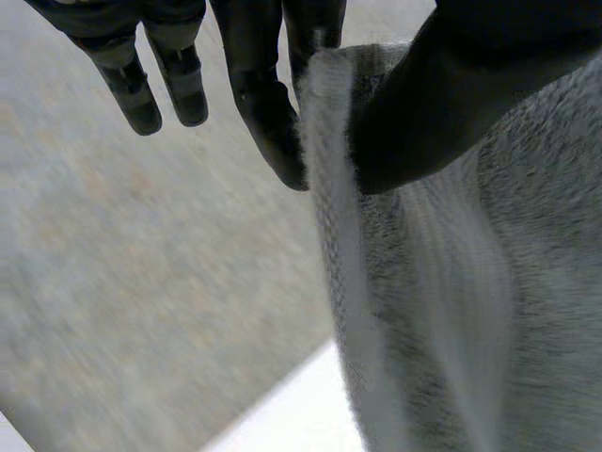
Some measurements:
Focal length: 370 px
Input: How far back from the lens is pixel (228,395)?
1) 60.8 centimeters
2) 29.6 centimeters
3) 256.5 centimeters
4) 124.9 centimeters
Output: 1
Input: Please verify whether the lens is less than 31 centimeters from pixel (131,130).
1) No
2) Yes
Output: 1
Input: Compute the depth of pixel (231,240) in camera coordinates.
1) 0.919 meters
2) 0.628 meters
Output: 2
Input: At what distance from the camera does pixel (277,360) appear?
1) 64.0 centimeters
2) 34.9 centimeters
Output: 1
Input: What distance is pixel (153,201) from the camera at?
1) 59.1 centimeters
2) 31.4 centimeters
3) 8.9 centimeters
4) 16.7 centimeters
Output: 1
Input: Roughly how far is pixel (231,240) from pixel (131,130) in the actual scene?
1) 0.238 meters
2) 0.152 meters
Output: 1
